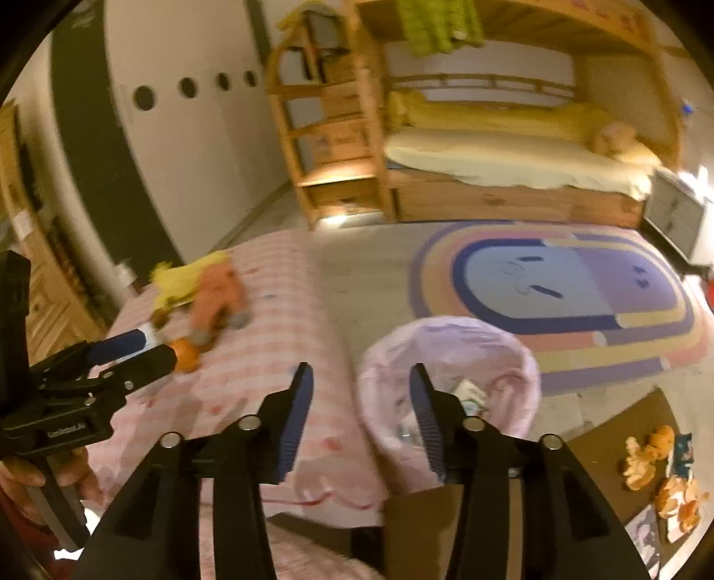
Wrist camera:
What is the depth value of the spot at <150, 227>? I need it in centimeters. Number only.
102.9
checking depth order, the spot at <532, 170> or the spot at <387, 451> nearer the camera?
spot at <387, 451>
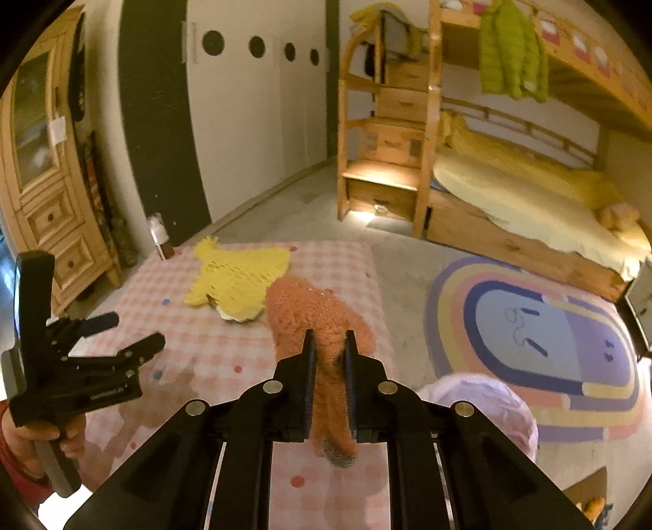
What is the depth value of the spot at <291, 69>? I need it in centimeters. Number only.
135.7
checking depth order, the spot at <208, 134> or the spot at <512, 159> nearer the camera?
spot at <208, 134>
